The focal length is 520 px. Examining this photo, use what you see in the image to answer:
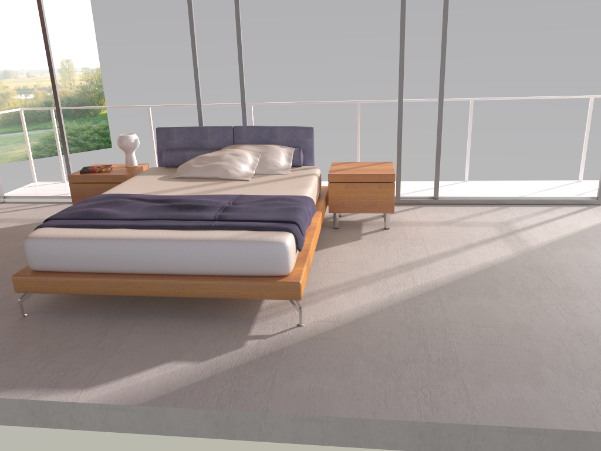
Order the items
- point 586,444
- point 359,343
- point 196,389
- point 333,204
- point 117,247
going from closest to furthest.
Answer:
1. point 586,444
2. point 196,389
3. point 359,343
4. point 117,247
5. point 333,204

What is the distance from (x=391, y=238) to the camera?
15.9 ft

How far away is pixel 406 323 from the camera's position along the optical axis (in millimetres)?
3325

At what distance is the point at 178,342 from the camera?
10.5 feet

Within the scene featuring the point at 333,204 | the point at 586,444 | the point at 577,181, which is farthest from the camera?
the point at 577,181

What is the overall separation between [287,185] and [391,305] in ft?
4.93

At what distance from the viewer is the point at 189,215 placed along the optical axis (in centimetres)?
365

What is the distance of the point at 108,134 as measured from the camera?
24341 millimetres

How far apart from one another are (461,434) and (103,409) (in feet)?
5.84

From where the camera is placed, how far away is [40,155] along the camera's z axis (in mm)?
22490

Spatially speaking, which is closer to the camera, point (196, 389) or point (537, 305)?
point (196, 389)

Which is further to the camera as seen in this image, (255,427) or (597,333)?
(597,333)

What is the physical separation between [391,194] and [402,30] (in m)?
1.73

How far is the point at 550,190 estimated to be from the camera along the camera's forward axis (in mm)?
5942

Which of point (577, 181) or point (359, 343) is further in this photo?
point (577, 181)

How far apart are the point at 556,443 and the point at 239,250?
6.49ft

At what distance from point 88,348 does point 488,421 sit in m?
2.29

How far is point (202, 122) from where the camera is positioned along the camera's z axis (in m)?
5.85

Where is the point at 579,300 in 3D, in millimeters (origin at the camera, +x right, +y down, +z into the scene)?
(1903, 510, 3549)

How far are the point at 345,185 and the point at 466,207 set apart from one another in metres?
1.58

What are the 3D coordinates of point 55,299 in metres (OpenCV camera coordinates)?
(-1.80, 0.55, 3.83)

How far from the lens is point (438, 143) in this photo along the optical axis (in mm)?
5636

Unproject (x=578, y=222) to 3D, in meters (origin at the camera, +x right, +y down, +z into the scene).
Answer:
(2.72, -0.03, 5.09)
